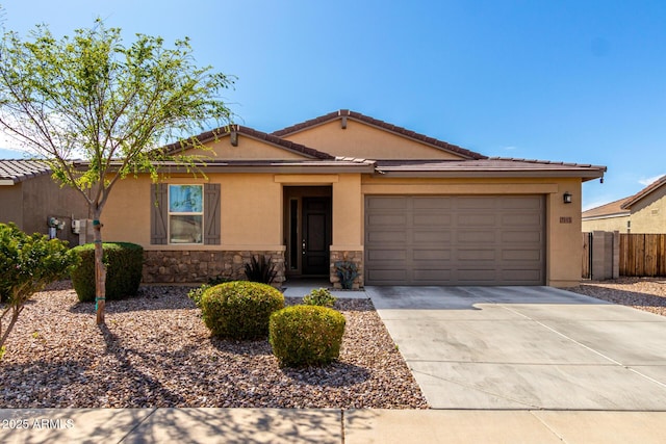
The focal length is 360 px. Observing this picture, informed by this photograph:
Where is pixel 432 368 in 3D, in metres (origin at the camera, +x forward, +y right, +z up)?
(4.11, 1.15, -1.69)

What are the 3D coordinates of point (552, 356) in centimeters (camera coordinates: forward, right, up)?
(454, 280, -171)

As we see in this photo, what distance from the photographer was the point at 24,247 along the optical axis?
4008 millimetres

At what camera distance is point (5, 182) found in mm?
11070

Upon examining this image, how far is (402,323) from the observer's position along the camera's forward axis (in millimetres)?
5922

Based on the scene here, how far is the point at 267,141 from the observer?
9.96 m

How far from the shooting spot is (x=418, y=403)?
329 centimetres

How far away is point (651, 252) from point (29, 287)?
55.2 feet

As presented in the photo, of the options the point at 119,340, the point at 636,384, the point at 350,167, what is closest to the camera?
the point at 636,384

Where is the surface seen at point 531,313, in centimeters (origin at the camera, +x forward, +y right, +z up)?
(671, 374, -173)

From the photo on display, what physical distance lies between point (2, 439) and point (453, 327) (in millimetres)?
5423

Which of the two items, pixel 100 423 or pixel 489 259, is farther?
pixel 489 259

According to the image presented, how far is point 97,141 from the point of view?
534 centimetres

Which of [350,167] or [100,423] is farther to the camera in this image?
[350,167]

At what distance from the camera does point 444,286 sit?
9656 mm

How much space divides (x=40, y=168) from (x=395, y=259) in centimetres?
1301

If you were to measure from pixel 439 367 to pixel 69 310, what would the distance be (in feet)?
22.0

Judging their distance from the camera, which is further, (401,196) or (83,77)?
(401,196)

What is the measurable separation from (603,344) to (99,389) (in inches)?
248

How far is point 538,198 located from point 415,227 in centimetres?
348

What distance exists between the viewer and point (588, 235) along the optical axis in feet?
39.0

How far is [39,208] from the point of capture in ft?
41.3

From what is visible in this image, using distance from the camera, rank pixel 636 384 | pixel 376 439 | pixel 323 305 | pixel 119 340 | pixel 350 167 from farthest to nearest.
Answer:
pixel 350 167, pixel 323 305, pixel 119 340, pixel 636 384, pixel 376 439
